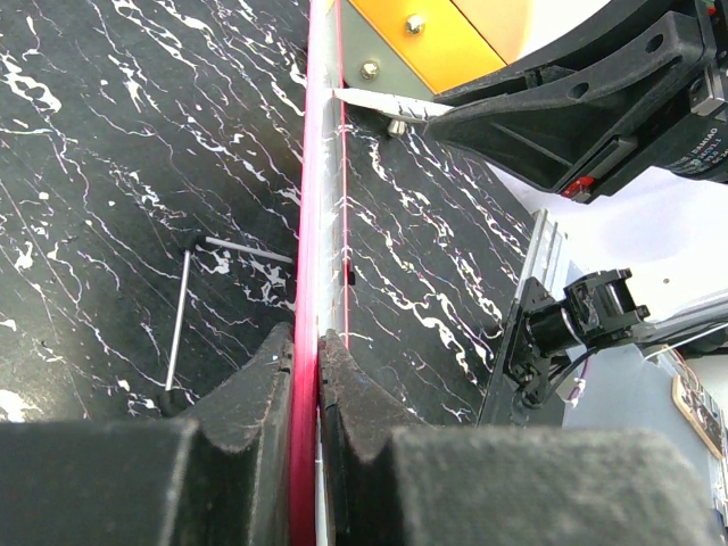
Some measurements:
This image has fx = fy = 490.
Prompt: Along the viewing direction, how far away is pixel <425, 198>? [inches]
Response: 26.5 inches

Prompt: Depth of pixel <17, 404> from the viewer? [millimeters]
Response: 278 millimeters

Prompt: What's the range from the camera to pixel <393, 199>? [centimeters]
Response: 62.5 centimeters

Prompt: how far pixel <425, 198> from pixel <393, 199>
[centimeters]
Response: 6.7 centimeters

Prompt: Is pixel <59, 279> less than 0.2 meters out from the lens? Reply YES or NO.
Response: NO

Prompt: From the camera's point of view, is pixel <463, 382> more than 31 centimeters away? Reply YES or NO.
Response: YES

